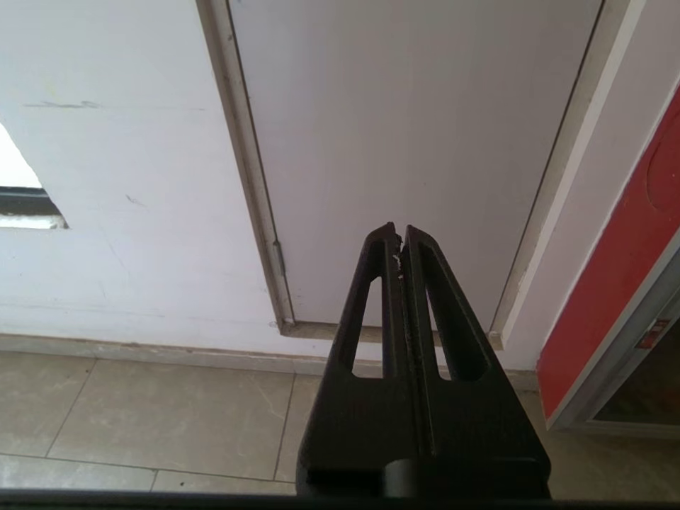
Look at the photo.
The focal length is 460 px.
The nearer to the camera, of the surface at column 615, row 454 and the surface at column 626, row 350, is the surface at column 626, row 350.
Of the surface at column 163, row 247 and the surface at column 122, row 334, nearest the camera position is the surface at column 163, row 247.
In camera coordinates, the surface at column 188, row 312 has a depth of 44.8 inches.
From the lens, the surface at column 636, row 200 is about 26.9 inches away.
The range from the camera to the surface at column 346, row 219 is 35.2 inches.
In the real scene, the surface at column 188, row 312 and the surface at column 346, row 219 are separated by 19.7 inches, point to point.
